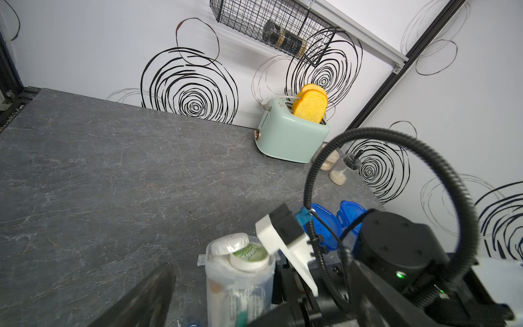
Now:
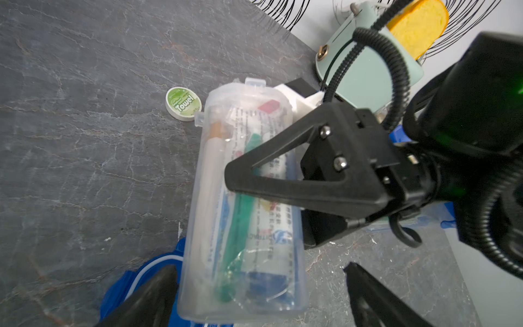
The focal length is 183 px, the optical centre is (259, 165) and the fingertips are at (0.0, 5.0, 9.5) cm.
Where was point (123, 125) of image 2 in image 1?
[125, 265]
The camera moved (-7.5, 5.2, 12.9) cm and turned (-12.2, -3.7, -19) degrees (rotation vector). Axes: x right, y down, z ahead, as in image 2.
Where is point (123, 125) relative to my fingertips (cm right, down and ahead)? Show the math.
Same point in image 1: (125, 265)
Lens distortion: small, but non-square pixels can throw off triangulation
Depth ≈ 20.5 cm
Right of the camera ≈ -15.3 cm
Down from the camera ≈ -4.2 cm
Offset = (right, down, depth) − fingertips = (-15.3, -4.2, 20.5) − (0.0, 5.0, 9.5) = (-15.3, -9.2, 11.0) cm
Between the fingers? no
